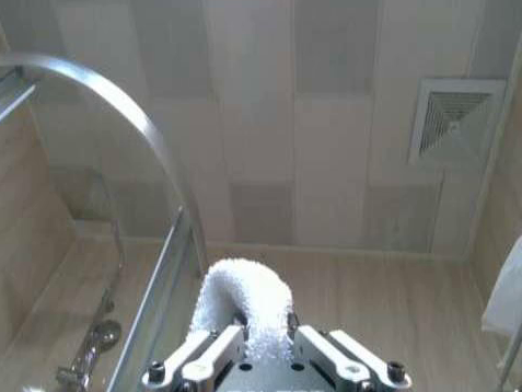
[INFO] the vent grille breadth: 0.28 meters
